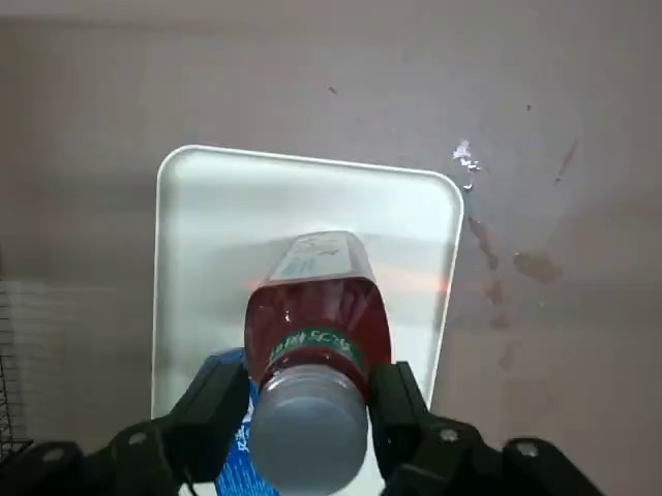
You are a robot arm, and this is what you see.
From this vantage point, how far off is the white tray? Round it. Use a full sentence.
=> Looking through the camera, the white tray is about 14 in away.
